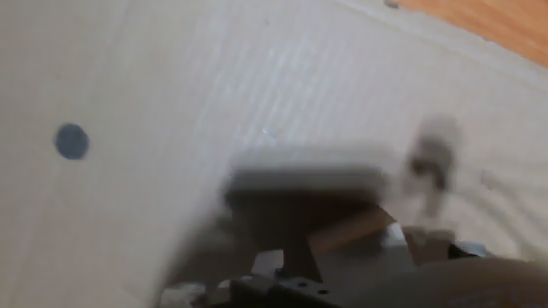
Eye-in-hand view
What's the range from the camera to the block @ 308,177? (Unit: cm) Around 26.8 centimeters.
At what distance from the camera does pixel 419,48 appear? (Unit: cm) 26.0 centimeters from the camera.
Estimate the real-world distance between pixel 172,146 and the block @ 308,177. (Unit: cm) Looks like 8.2 centimeters.
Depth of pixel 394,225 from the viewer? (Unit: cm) About 21.1 centimeters from the camera.
